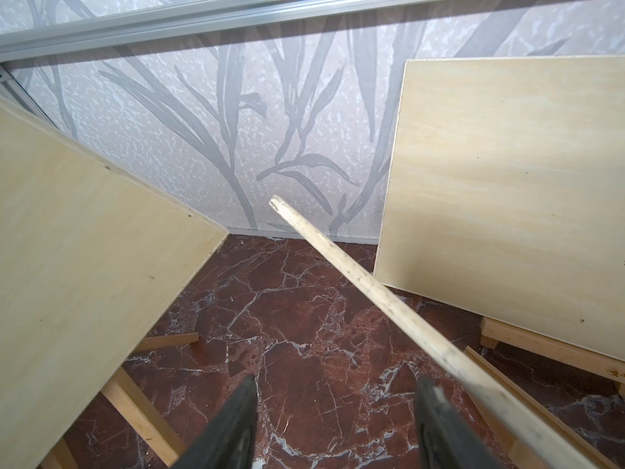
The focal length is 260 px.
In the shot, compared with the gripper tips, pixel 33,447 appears lower.
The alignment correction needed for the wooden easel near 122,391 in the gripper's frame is 0.194 m left and 0.137 m down.
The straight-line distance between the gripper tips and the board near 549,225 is 0.340 m.
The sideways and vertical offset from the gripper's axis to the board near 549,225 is 0.254 m right and 0.041 m down.
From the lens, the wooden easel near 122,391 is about 0.239 m away.
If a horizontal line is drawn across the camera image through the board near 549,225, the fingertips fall below it.
